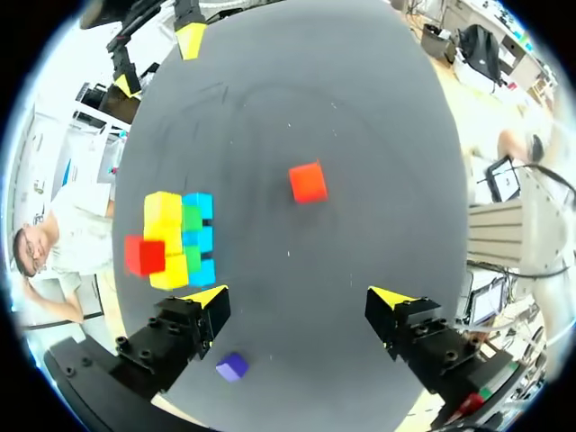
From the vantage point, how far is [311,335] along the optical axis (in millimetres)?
194

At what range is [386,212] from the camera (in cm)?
18.6

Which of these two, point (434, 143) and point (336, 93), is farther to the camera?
point (336, 93)

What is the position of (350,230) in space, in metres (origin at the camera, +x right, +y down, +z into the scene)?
(0.056, 0.011, 0.193)

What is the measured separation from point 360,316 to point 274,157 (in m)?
0.209

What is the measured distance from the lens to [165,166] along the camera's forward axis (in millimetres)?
259

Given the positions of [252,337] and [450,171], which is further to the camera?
[252,337]

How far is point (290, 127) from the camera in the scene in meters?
0.214

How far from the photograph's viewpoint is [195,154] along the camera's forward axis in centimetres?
24.4

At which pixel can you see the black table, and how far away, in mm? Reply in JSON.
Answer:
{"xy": [361, 118], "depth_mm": 196}

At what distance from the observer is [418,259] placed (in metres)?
0.175

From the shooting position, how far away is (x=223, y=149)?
9.15 inches

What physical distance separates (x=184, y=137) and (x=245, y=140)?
0.126m

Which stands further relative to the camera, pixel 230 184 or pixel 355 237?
pixel 230 184

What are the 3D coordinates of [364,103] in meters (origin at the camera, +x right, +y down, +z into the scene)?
(0.086, -0.148, 0.196)

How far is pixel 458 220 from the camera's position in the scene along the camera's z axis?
0.540ft

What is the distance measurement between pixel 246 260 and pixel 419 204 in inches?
8.28

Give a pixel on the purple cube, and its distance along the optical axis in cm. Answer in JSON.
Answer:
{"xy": [231, 366], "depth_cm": 18.6}

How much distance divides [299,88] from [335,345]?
33.4cm
